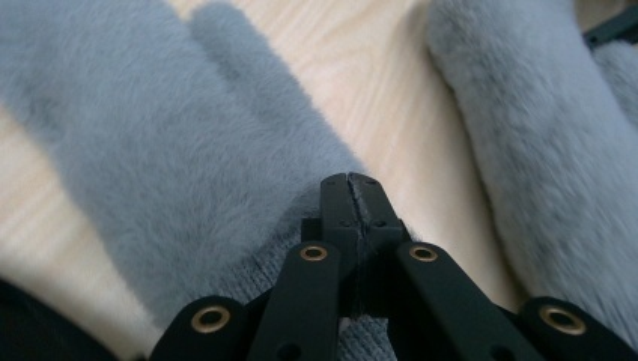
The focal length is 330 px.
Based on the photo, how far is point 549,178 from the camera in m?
0.117

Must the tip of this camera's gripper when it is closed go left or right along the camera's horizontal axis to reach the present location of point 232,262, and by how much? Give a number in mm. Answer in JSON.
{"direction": "left", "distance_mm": 38}

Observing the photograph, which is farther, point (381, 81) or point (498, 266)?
point (381, 81)

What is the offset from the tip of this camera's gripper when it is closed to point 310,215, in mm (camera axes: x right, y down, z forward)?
(-13, 5, 7)

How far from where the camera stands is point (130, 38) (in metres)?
0.151

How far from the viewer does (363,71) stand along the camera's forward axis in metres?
0.170

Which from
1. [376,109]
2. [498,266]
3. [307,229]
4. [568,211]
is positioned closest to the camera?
[307,229]

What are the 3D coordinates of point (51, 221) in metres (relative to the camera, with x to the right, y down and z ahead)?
(-0.104, 0.016, 0.126)

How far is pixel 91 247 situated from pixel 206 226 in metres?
0.050

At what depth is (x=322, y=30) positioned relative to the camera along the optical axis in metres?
0.178

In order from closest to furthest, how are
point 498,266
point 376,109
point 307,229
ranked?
1. point 307,229
2. point 498,266
3. point 376,109

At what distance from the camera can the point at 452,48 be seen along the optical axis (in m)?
0.150

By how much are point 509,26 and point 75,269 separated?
0.195 metres

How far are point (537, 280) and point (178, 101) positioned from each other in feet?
0.488

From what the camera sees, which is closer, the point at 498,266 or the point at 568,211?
the point at 568,211

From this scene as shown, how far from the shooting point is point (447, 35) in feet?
0.497

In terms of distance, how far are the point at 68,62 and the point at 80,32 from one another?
18 millimetres

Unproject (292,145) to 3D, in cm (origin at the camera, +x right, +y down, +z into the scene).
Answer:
(-1.1, -1.5, 13.9)

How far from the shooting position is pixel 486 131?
13.5cm

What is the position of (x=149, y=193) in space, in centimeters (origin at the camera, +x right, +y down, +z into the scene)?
(-6.1, 0.4, 11.7)

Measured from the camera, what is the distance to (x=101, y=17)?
5.99 inches

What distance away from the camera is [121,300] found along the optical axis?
0.118 metres

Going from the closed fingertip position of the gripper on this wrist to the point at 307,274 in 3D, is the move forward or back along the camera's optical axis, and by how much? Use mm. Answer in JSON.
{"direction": "back", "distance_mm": 48}

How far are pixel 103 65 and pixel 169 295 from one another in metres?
0.106

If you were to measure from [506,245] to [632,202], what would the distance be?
0.043 metres

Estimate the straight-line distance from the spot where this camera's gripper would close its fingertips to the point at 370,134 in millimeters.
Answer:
53

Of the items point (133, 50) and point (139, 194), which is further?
point (133, 50)
